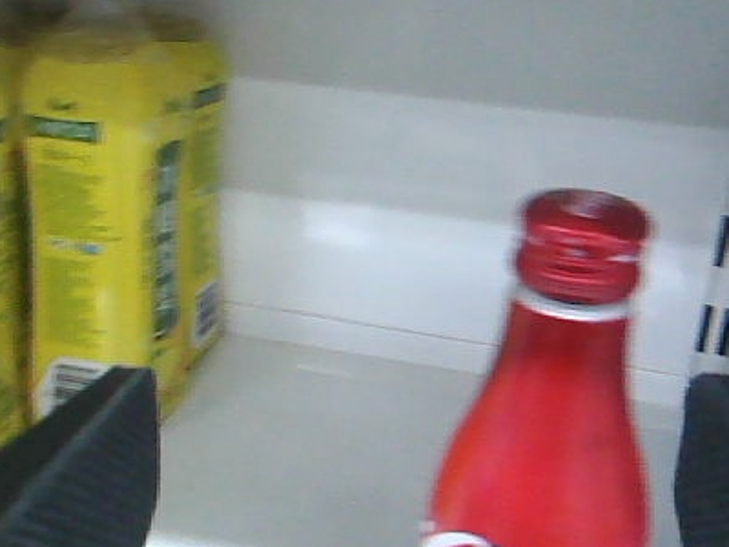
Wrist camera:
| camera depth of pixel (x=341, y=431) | 17.6 inches |
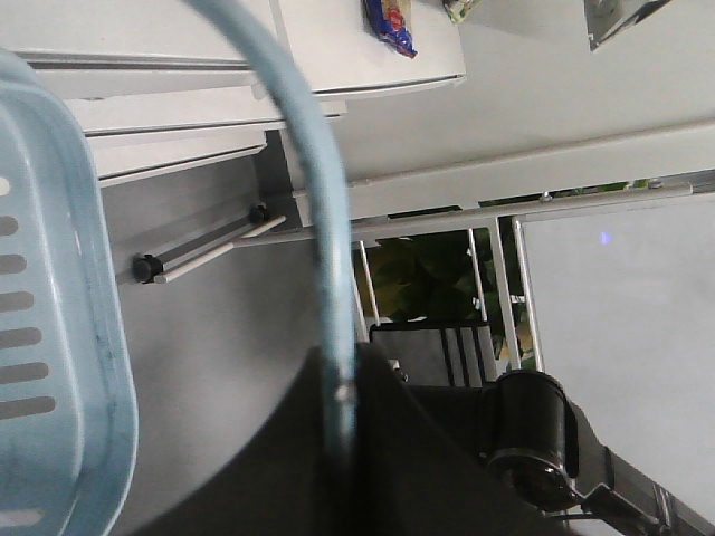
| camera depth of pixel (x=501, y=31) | 53.2 inches |
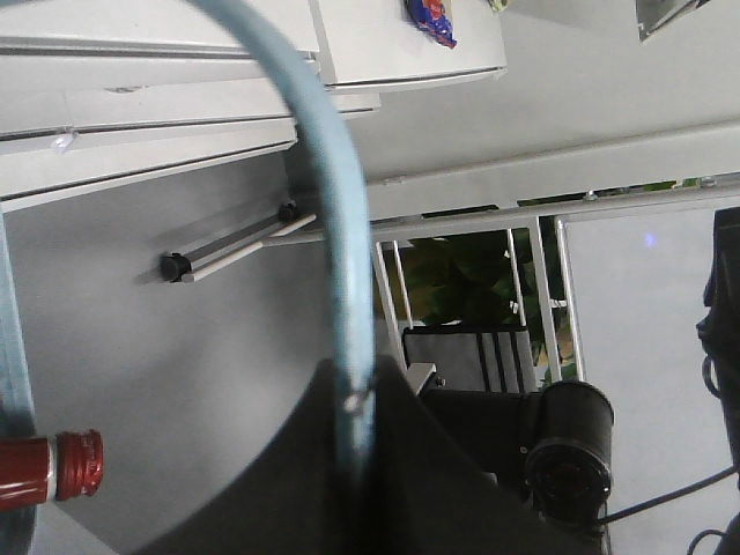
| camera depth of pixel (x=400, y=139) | 61.9 inches |
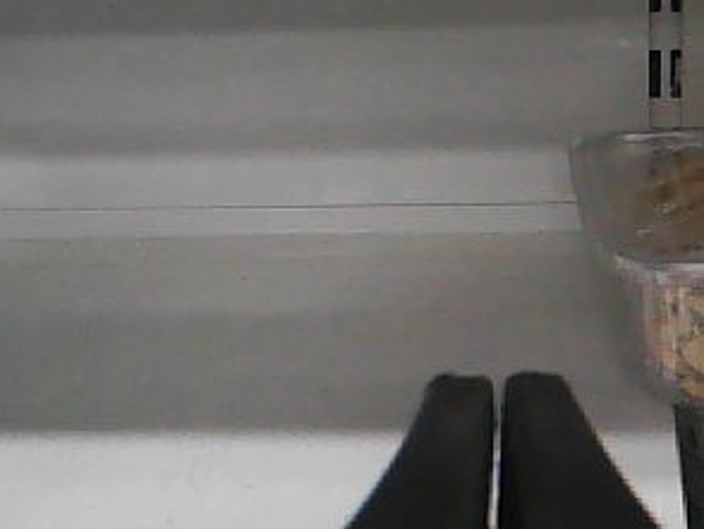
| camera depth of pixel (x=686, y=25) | 24.2 inches |
